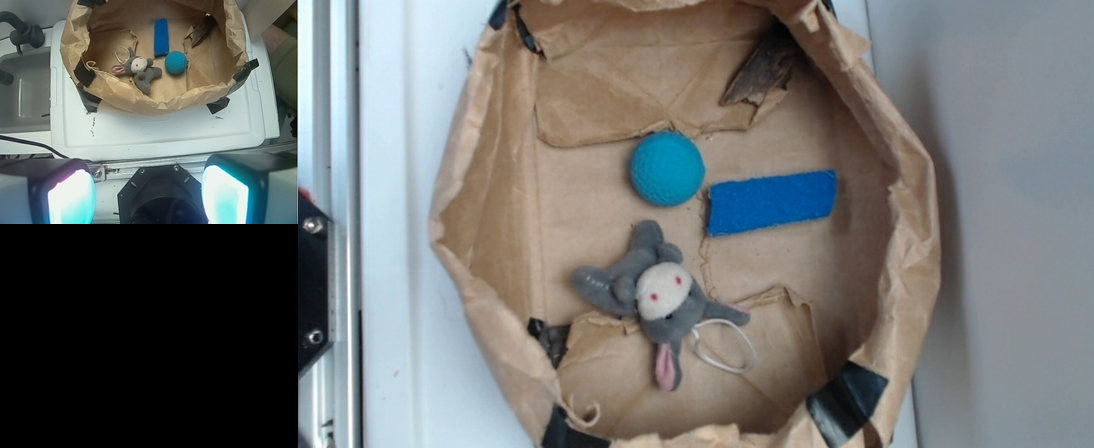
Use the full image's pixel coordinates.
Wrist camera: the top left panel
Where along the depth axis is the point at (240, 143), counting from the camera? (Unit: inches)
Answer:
11.1 in from the camera.
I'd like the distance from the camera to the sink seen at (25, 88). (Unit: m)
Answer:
0.373 m or so.
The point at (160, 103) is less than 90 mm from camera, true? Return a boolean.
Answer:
false
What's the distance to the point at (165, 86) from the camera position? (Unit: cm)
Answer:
29.7 cm.
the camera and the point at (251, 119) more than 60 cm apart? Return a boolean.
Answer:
false
